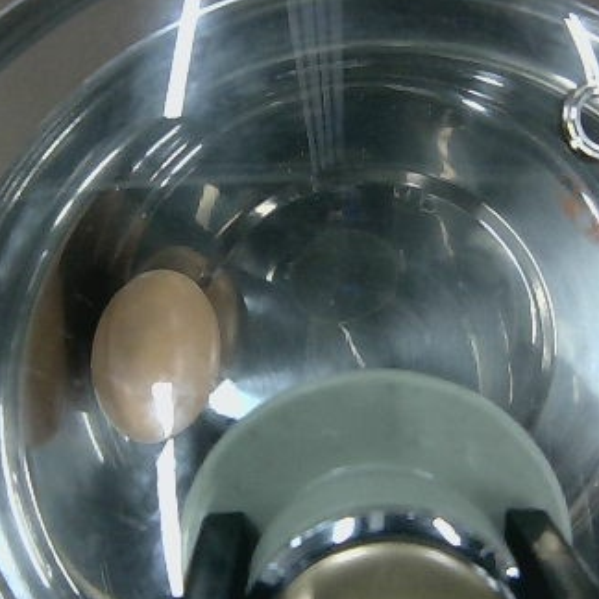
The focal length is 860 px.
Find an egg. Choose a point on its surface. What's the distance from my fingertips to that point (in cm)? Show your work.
Where the fingertips would meet: at (373, 559), depth: about 16.0 cm
Egg: at (156, 341), depth: about 25.8 cm
Forward = object depth - fingertip depth = 25.8 - 16.0 = 9.8 cm
Right of the fingertips: about -5.8 cm
Down from the fingertips: about -3.0 cm
Distance = sqrt(forward^2 + right^2 + down^2) = sqrt(9.8^2 + (-5.8)^2 + (-3.0)^2) = 11.8 cm
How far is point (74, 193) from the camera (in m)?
0.229
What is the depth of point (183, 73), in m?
0.222
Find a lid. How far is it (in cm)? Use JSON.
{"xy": [437, 137], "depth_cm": 25.5}
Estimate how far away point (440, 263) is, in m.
0.278
